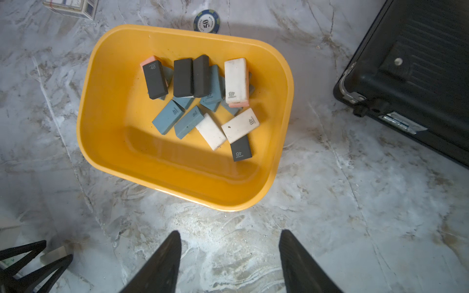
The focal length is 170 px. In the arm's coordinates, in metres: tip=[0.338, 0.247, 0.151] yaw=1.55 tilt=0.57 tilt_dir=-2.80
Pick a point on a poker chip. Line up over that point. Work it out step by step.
Poker chip: at (207, 18)
Where the gripper would land: (246, 206)
Error right in the image: about -0.065 m
Error up in the image: about 0.233 m
Image right, in the arm's axes = (cos(yaw), sin(yaw)) = (cos(1.55), sin(1.55)) = (0.021, 1.000)
Image up, in the arm's axes = (-sin(yaw), cos(yaw)) = (-1.000, 0.021)
Move = error right * image right + error up * image up = -0.065 * (0.021, 1.000) + 0.233 * (-1.000, 0.021) = (-0.234, -0.060) m
Goal = tip + move = (0.338, 0.247) + (-0.234, -0.060) = (0.104, 0.187) m
Length of the move = sqrt((-0.234)^2 + (-0.060)^2) = 0.242 m
Already lined up (within 0.02 m)? 0.242 >= 0.02, so no
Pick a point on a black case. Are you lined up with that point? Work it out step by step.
Black case: at (403, 83)
Where the gripper would land: (246, 206)
Error right in the image: about 0.135 m
Error up in the image: about 0.105 m
Image right, in the arm's axes = (cos(yaw), sin(yaw)) = (cos(1.55), sin(1.55)) = (0.021, 1.000)
Image up, in the arm's axes = (-sin(yaw), cos(yaw)) = (-1.000, 0.021)
Move = error right * image right + error up * image up = 0.135 * (0.021, 1.000) + 0.105 * (-1.000, 0.021) = (-0.102, 0.137) m
Goal = tip + move = (0.338, 0.247) + (-0.102, 0.137) = (0.236, 0.384) m
Length of the move = sqrt((-0.102)^2 + 0.137^2) = 0.171 m
Lined up (within 0.02 m)? 0.171 >= 0.02, so no
